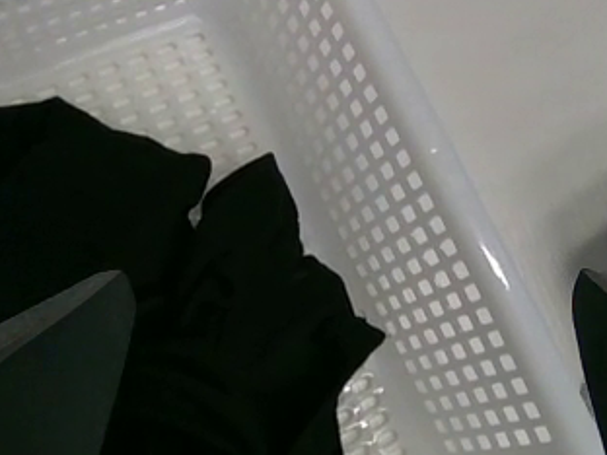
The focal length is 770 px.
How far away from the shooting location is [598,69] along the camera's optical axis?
448 millimetres

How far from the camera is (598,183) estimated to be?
0.430 meters

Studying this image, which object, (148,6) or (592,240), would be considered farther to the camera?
(592,240)

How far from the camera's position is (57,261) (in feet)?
0.995

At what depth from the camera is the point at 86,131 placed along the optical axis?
0.348 metres

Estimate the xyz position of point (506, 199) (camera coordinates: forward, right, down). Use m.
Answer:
(0.418, 0.113, -0.016)

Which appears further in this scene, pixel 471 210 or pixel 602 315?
pixel 471 210

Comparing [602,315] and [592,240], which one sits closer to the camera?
[602,315]

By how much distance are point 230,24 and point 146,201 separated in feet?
0.403

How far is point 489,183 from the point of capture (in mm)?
419

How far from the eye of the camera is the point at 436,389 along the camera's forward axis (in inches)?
13.88

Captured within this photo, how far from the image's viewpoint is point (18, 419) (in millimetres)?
106

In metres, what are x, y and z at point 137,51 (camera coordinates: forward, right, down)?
(0.400, -0.086, -0.091)

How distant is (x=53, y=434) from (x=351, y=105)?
0.788ft

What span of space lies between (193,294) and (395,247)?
9.3 centimetres

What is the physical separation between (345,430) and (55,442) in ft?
0.886

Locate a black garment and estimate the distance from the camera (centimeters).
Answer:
[209, 384], 28.8 centimeters

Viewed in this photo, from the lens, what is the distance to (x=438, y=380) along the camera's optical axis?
34.8 centimetres
